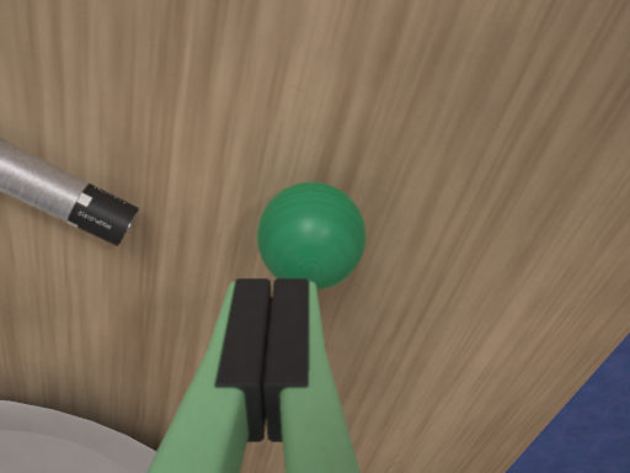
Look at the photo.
### Is the battery near column 63, row 195 out past 40 centimeters from the camera? Yes or no?
No

### Who's closer to the camera, the ball near column 311, row 234 or point column 386, row 203?
The ball near column 311, row 234

### How far back from the lens is point column 151, row 421?
~29.4 centimeters

### Say which is nearer to the lens: point column 288, row 134 or point column 86, row 437.
Point column 288, row 134

